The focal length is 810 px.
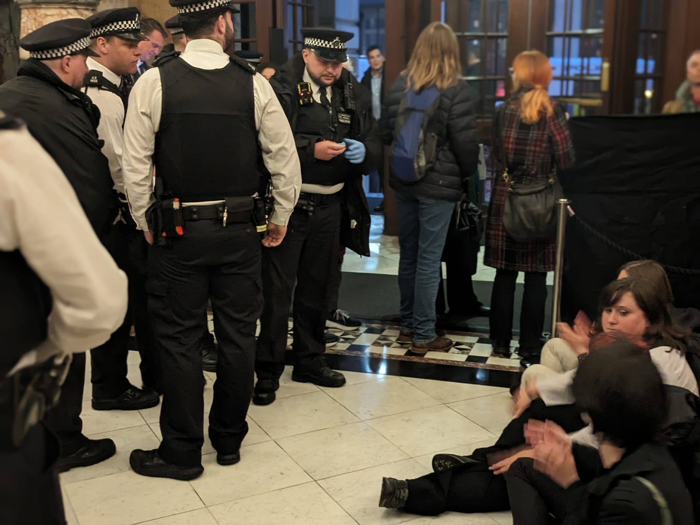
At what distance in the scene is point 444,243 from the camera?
4.09 metres

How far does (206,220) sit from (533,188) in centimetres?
179

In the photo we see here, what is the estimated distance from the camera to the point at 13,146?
132 centimetres

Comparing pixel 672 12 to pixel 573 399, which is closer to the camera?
pixel 573 399

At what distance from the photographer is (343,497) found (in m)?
2.76

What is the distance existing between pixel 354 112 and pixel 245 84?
2.98ft

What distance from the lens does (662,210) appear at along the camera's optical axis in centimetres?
394

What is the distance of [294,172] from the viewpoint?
119 inches

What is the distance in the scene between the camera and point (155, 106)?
272 cm

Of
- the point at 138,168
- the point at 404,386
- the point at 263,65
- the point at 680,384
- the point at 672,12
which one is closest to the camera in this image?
the point at 680,384

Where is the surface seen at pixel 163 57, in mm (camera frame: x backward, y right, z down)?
(-2758, -636, -698)

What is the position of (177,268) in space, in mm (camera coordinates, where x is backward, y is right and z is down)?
(-2811, -599, 21)

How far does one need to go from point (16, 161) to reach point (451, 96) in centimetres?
286

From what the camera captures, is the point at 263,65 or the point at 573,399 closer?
the point at 573,399

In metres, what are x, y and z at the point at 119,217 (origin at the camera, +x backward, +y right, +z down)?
(-3.31, -0.94, -0.18)

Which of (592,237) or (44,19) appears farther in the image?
(44,19)

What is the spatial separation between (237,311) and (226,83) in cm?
81

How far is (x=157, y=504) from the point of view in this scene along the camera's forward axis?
2723mm

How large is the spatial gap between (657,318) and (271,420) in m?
1.65

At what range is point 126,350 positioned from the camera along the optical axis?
11.6ft

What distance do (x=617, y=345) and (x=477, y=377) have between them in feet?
6.53

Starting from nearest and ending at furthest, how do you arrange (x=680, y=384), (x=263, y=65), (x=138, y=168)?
1. (x=680, y=384)
2. (x=138, y=168)
3. (x=263, y=65)

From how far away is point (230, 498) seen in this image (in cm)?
276
